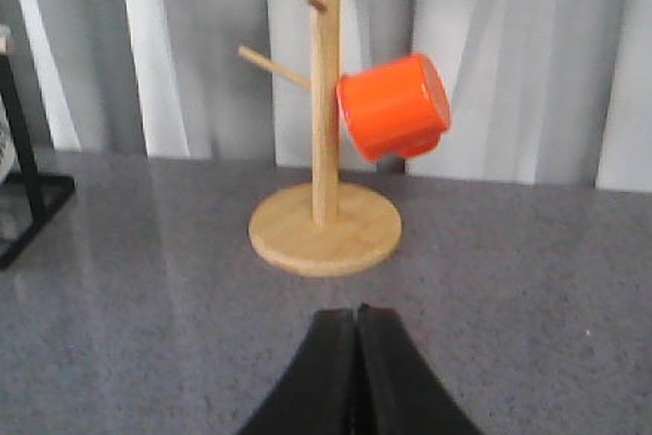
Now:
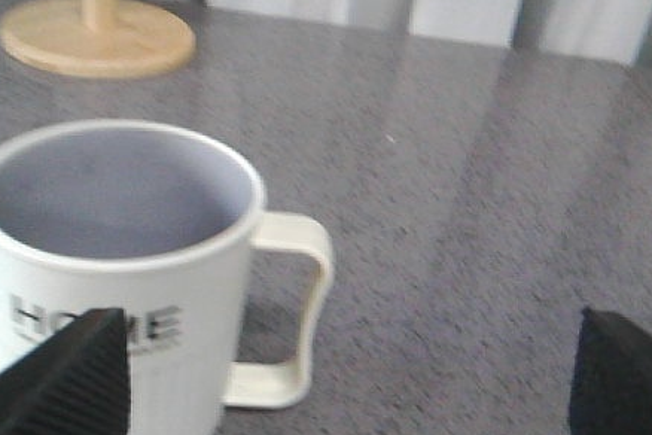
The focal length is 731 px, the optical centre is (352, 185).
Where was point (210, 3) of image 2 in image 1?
[411, 170]
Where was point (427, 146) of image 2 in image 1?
[624, 340]
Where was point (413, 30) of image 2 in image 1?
[601, 185]
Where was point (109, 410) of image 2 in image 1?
on the gripper
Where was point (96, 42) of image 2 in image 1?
[324, 238]
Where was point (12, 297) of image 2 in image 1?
out of view
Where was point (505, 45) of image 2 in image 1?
out of view
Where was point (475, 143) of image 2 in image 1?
out of view
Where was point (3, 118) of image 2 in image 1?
[264, 329]
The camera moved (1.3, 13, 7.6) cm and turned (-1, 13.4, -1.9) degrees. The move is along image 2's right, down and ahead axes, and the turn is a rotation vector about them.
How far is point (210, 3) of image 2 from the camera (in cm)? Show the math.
Match in image 1: (411, 170)
Lens distortion: small
With the camera's turn undone = (411, 170) rotated by (1, -13.4, 1.9) degrees = (240, 156)
Shift in y = 156 - 3 = 153 px
Pixels from centre = 156 - 185 = -29 px
Depth = (focal length * move down - pixels from centre * move ahead) / shift = (731 * 13 - (-29) * 7.6) / 153 = (9503 - (-220.4)) / 153 = 9723.4 / 153 = 63.6 cm
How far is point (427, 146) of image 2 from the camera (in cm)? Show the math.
Match in image 1: (624, 340)
Lens distortion: small
With the camera's turn undone = (624, 340) rotated by (1, -13.4, 1.9) degrees = (437, 324)
Shift in y = 324 - 146 = 178 px
Pixels from centre = 324 - 185 = 139 px
Depth = (focal length * move down - pixels from centre * move ahead) / shift = (731 * 13 - 139 * 7.6) / 178 = (9503 - 1056.4) / 178 = 8446.6 / 178 = 47.5 cm
